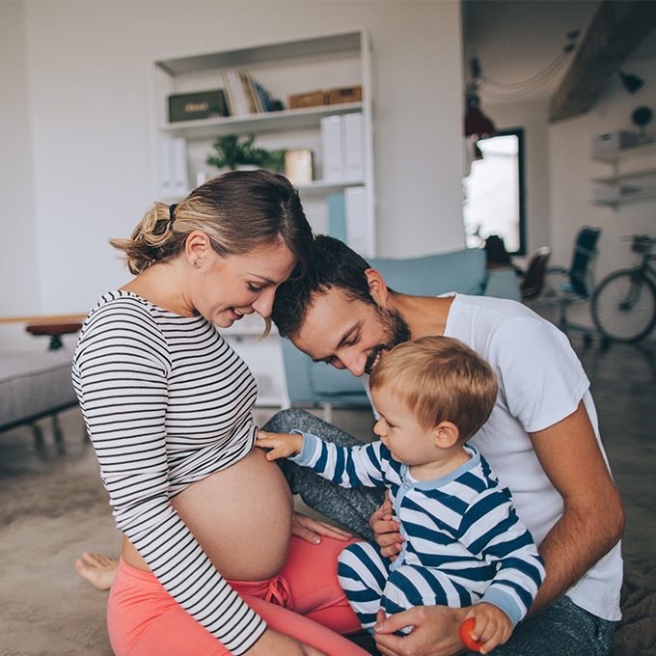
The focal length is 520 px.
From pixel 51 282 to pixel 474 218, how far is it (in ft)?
19.6

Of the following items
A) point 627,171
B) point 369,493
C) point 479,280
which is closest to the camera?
point 369,493

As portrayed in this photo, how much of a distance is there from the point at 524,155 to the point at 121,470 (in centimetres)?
764

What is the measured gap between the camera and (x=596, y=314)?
5848 millimetres

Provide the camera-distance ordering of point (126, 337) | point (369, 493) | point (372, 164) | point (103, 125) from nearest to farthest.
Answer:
point (126, 337) < point (369, 493) < point (372, 164) < point (103, 125)

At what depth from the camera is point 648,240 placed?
18.0 ft

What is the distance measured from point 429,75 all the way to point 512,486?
317 centimetres

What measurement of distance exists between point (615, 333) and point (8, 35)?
21.0 ft

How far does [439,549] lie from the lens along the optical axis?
0.90 m

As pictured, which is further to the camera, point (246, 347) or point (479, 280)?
point (246, 347)

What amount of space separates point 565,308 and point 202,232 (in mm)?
6885

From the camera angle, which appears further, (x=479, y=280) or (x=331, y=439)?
(x=479, y=280)

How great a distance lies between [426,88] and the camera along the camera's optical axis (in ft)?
11.3

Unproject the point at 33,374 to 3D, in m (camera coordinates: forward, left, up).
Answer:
(2.23, 1.27, -0.20)

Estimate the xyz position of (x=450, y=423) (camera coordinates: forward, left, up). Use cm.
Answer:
(87, -20, -16)

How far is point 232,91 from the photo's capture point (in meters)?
3.32

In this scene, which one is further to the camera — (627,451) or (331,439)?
(627,451)

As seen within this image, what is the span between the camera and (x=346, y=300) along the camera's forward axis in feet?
3.50

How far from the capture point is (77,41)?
394cm

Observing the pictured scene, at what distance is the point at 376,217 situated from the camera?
350 centimetres

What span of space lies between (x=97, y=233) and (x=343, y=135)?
2092 mm

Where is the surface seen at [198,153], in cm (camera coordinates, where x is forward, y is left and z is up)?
(374, 94, 126)

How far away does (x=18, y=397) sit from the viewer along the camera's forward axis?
7.00 ft
